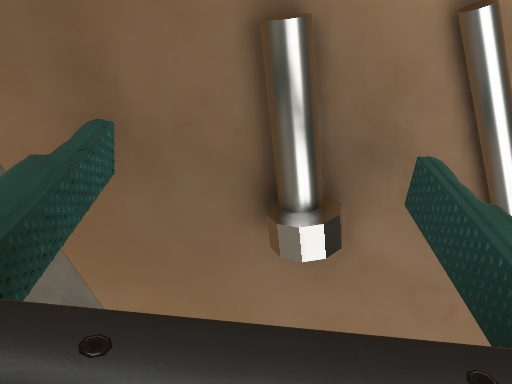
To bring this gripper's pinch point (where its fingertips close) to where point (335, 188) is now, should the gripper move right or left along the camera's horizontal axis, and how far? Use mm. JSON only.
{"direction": "right", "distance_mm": 37}

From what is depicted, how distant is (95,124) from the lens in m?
0.191

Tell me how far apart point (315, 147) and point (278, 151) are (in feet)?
0.055

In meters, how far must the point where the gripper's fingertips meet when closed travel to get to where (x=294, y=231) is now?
0.033

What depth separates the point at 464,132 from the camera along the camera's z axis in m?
0.229

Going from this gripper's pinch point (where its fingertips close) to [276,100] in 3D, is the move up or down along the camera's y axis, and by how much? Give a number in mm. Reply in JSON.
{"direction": "up", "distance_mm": 27}

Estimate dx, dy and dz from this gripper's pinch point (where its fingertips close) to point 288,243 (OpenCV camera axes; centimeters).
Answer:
(1.1, 3.5, 1.0)

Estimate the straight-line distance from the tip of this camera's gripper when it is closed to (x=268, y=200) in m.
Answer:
0.041

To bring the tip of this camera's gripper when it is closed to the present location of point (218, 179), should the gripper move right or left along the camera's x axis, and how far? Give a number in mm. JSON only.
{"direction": "left", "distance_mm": 23}

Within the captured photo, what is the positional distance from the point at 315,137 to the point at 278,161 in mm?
20

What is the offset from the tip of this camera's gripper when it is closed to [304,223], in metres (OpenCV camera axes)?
(0.018, 0.026, 0.006)

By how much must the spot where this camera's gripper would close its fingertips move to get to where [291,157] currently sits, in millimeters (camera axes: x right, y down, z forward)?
(12, -3, 5)

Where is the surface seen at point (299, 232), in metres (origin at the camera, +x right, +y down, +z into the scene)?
(0.019, 0.018, 0.212)

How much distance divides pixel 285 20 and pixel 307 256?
0.102 metres

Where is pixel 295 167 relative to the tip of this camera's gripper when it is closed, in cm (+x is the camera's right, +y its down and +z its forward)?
(1.4, 0.1, 0.7)

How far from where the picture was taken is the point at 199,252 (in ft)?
0.850

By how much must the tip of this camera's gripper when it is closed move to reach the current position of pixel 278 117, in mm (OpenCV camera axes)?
(6, -20, 0)

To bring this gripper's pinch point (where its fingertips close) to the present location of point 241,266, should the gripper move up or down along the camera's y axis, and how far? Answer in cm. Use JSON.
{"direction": "down", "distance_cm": 5.3}

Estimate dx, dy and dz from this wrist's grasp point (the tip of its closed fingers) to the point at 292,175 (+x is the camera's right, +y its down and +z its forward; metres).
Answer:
(0.013, 0.004, 0.009)

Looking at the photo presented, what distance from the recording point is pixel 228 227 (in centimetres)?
25.2
